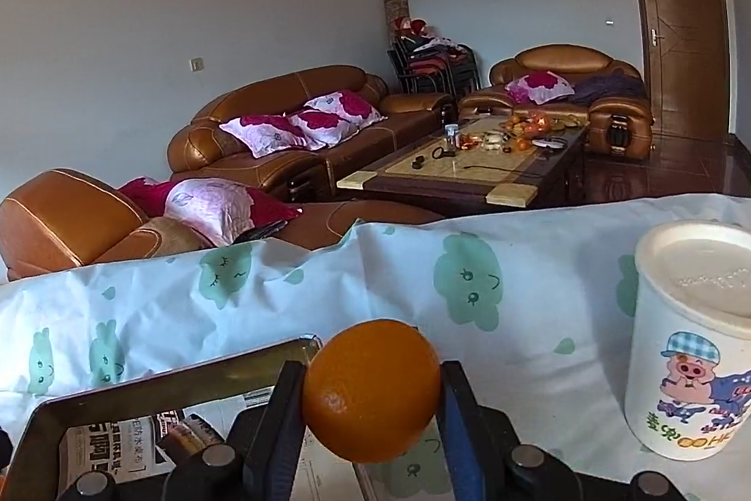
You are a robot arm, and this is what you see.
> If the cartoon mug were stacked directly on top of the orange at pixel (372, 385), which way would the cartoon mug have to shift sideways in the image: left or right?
left
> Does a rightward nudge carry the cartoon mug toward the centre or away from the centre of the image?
away from the centre
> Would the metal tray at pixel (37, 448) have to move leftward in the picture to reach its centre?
no
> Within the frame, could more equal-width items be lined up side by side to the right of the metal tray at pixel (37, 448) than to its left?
yes
